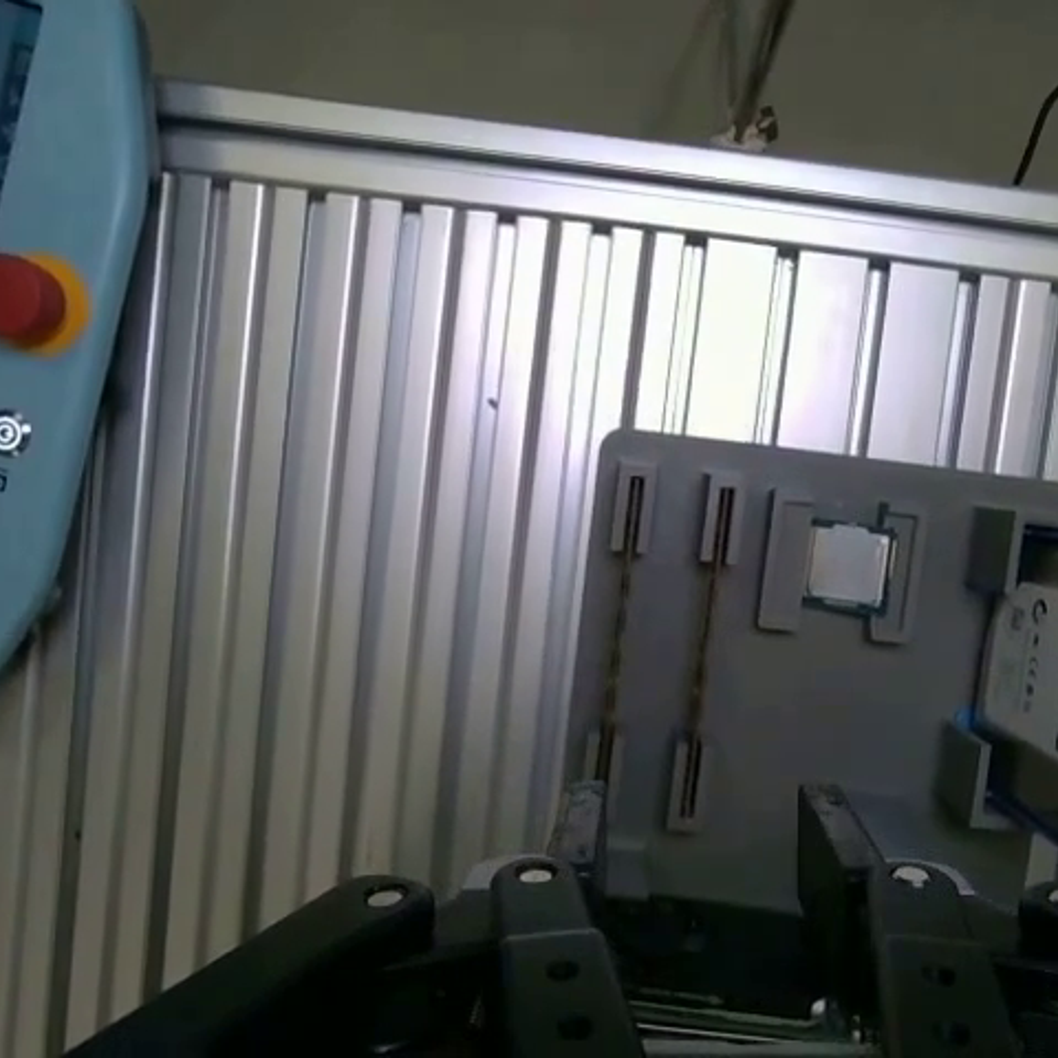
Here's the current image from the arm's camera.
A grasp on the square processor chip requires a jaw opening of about 3.2 cm.
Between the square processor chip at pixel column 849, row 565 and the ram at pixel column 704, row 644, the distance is 6.8 cm.
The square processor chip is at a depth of 35.6 cm.
